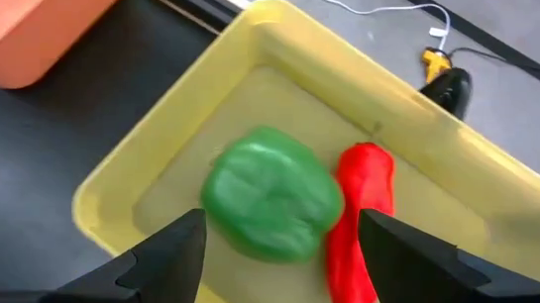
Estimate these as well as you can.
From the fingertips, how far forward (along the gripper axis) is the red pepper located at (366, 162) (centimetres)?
11.5 cm in the pointing direction.
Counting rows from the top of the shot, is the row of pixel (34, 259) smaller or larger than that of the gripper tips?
The row number is larger for pixel (34, 259).
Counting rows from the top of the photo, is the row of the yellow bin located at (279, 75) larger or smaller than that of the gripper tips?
The row number is smaller for the yellow bin located at (279, 75).
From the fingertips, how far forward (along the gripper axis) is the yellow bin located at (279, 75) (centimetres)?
18.3 cm in the pointing direction.
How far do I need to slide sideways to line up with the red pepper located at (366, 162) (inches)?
About 2.5 in to the right.
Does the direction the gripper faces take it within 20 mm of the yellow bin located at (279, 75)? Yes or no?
no
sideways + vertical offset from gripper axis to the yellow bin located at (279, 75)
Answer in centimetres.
Move the gripper 0.5 cm to the right and 3.6 cm up.
